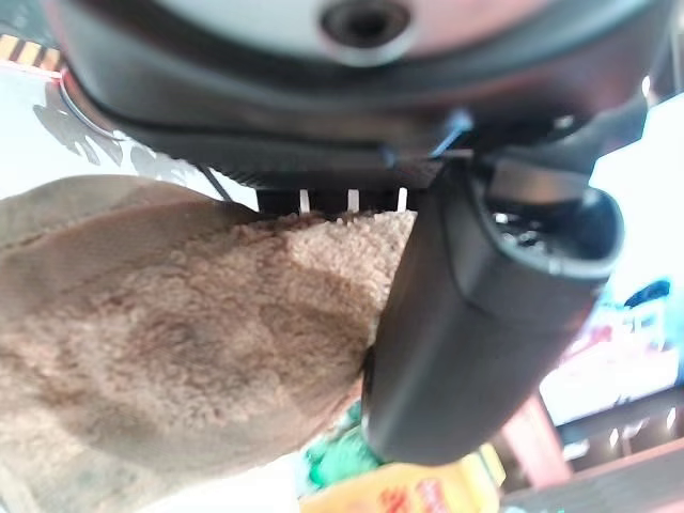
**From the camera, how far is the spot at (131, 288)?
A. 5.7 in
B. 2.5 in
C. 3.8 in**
C

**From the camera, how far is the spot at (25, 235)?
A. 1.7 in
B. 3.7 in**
B

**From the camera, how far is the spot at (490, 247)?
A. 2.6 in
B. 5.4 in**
A

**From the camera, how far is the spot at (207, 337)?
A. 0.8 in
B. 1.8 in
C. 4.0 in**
C

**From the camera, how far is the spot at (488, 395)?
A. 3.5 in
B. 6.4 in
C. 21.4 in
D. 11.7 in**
A

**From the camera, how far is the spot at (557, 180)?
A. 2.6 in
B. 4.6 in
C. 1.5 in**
A

